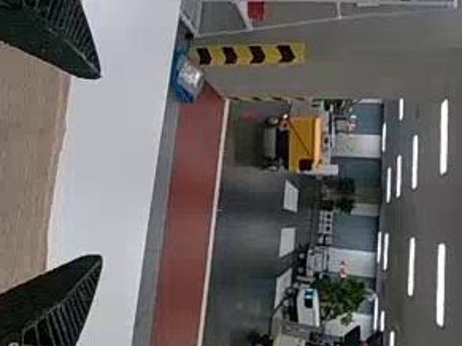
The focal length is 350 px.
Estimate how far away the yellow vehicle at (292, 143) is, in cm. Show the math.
True span: about 71.3 cm
Endpoints: (292, 118), (292, 170)
Span in the image = 170 - 118 = 52 px
Depth = focal length * true span / span in the image = 350 * 71.3 / 52 = 479.9 cm
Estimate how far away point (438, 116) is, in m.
6.537
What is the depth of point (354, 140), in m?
14.667
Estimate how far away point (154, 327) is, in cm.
226.9
